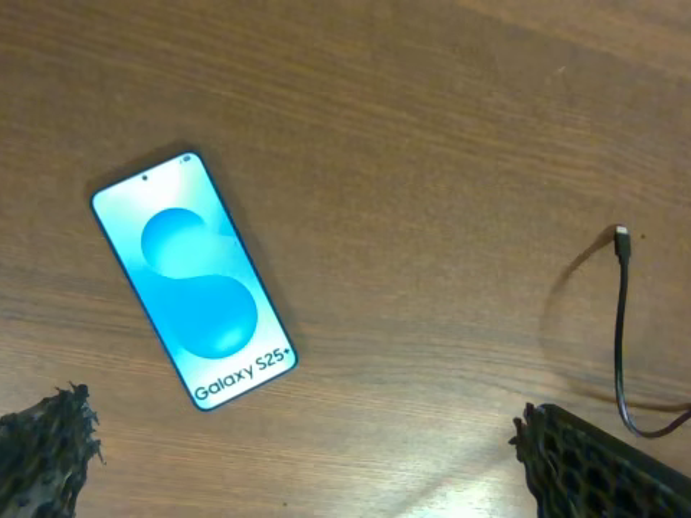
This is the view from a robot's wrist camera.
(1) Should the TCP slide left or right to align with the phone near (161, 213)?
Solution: left
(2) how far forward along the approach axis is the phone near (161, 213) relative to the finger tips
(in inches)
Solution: 8.4 in
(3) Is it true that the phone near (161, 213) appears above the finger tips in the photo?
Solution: yes
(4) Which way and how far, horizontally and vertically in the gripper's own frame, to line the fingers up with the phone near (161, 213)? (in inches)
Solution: 3.9 in to the left / 1.3 in down
